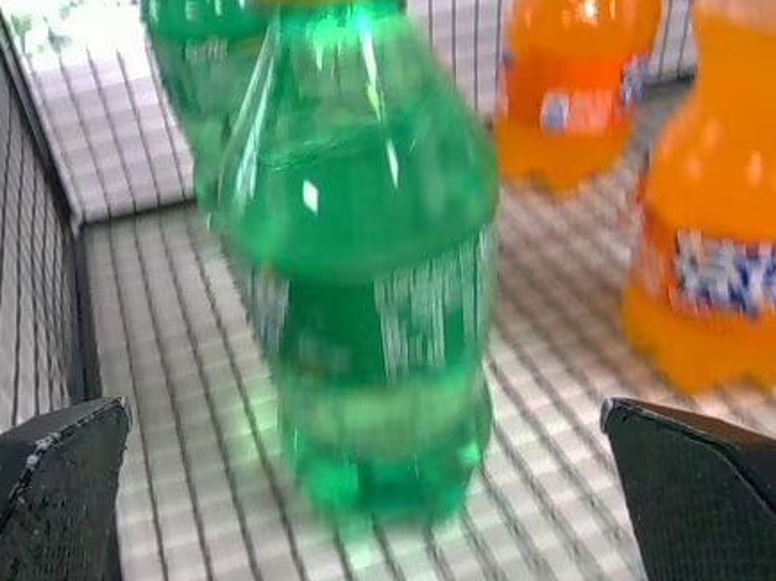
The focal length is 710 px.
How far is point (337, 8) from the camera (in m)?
0.122
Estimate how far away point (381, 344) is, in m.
0.156
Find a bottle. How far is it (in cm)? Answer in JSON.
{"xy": [362, 183], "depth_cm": 13.4}
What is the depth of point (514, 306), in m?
0.272
